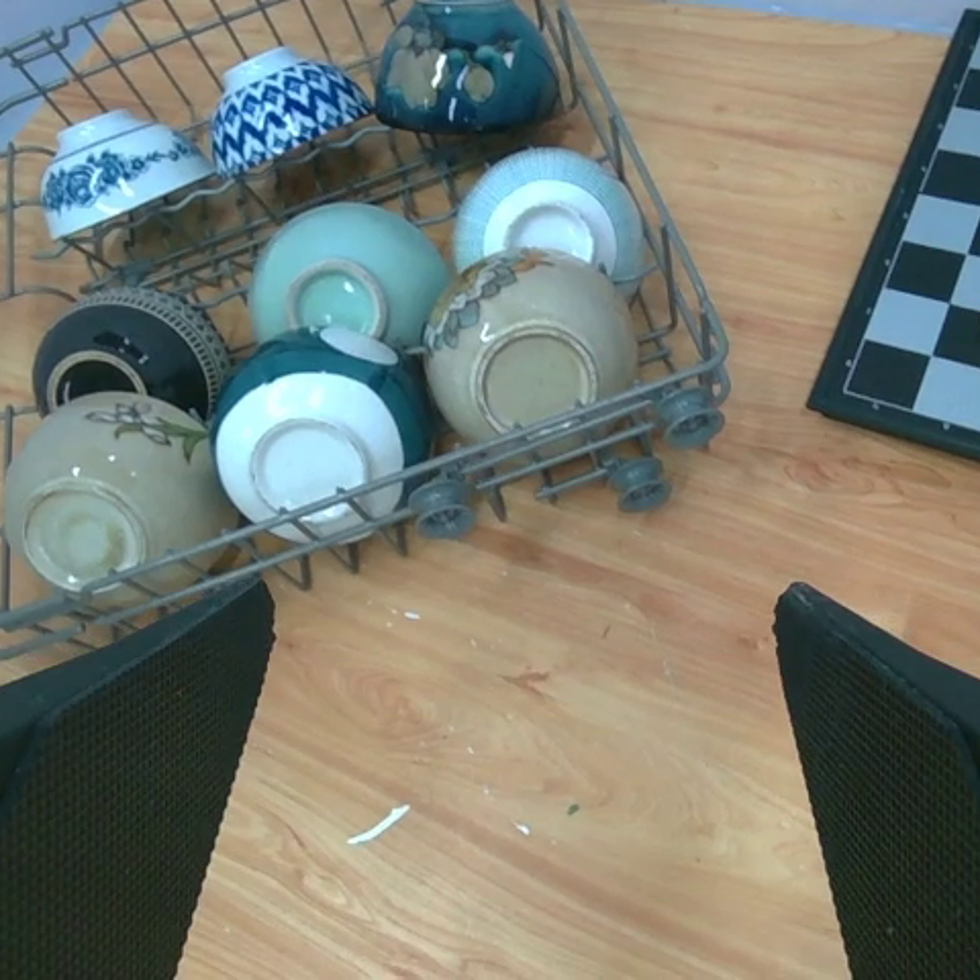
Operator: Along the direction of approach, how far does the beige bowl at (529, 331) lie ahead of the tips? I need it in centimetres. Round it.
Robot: Approximately 24 centimetres.
